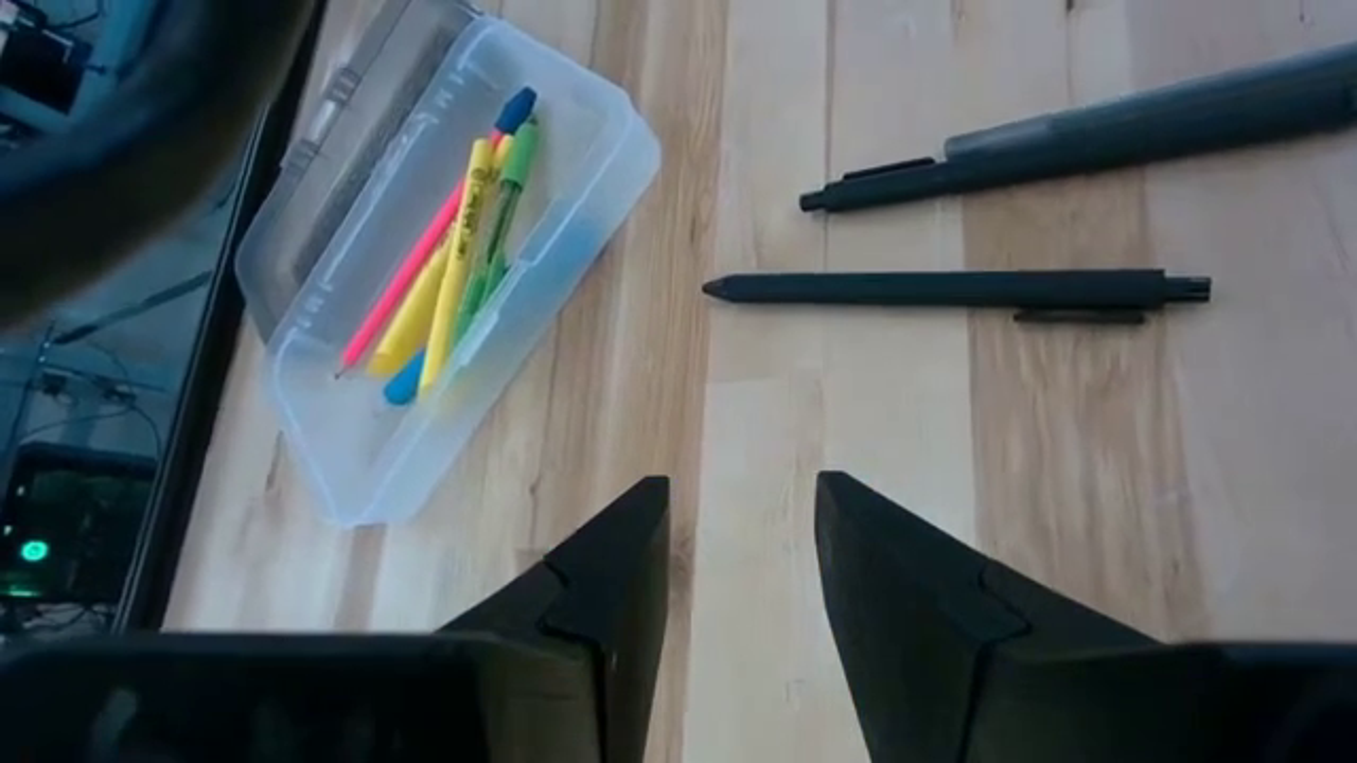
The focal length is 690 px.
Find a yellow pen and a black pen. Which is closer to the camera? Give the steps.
Yellow pen: at (482, 157), depth ~ 32.3 cm
Black pen: at (1052, 295), depth ~ 17.7 cm
Compare the depths: 17.7 < 32.3
Answer: black pen
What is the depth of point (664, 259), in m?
0.267
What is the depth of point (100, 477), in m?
2.298
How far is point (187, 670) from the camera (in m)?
0.034
